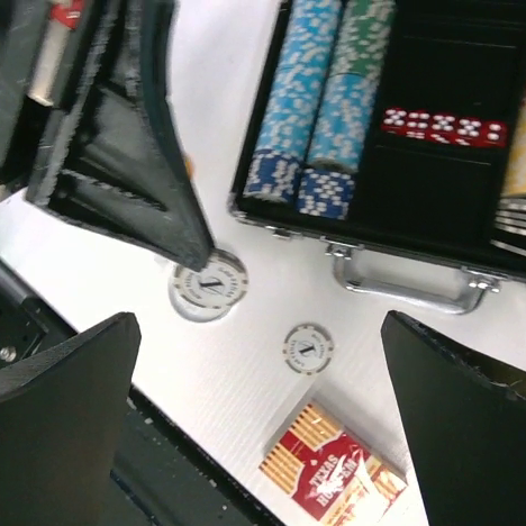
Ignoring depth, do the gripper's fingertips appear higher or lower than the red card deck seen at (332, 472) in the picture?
higher
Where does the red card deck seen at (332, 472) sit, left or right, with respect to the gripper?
right
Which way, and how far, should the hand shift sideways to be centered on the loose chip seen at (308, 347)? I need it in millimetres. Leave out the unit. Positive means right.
39
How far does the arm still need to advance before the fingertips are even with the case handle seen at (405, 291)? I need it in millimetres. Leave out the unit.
122
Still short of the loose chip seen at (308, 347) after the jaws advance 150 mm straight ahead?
no
